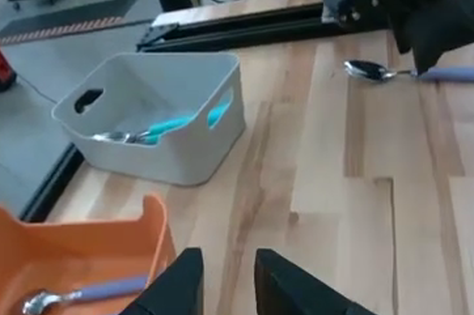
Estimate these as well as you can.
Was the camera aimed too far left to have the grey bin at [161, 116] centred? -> no
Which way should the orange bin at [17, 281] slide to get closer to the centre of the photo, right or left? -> right
